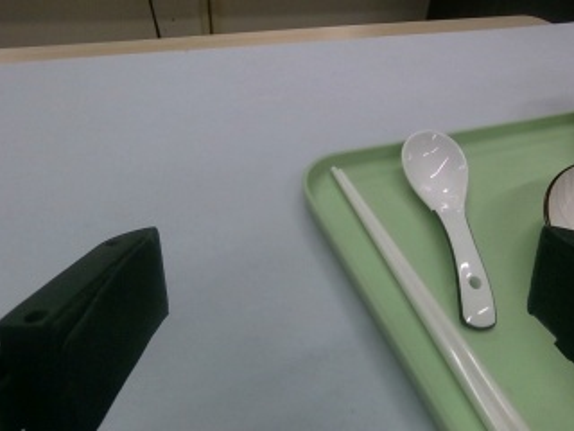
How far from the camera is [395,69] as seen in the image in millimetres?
390

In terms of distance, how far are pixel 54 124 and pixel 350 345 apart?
0.819 ft

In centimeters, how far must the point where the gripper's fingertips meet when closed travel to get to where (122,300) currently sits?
6.1

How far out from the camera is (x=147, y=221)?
217 millimetres

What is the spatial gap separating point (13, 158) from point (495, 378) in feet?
0.957

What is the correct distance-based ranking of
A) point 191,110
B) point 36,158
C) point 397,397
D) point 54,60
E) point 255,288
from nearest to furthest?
point 397,397, point 255,288, point 36,158, point 191,110, point 54,60

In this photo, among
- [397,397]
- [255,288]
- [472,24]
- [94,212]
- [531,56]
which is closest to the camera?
[397,397]

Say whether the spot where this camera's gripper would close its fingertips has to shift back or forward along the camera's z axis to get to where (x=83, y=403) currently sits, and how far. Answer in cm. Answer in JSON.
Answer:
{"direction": "back", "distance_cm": 4.9}

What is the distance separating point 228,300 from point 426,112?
243 mm

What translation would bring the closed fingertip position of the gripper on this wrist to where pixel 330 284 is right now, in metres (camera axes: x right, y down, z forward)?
(0.006, 0.027, 0.080)

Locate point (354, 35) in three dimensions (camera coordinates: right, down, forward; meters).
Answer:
(0.091, -0.242, 0.517)

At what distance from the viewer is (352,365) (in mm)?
163

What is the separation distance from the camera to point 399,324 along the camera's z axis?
174mm

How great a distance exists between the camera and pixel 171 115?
0.299m

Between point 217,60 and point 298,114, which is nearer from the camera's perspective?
point 298,114

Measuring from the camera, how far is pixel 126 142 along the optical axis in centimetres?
27.0

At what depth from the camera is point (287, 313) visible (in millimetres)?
180

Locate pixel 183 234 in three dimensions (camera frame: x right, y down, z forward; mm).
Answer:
(-55, 10, 212)

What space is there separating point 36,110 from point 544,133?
39.4 cm

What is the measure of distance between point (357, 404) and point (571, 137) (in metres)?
0.294

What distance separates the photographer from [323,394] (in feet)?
0.505

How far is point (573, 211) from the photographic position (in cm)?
21.8

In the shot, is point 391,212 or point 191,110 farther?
point 191,110

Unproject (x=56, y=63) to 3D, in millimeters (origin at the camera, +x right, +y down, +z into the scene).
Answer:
(-202, -133, 351)

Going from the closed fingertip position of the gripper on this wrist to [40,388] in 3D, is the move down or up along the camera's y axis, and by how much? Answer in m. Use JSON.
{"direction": "down", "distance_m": 0.018}

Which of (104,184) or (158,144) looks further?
(158,144)

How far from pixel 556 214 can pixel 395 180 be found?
9.3cm
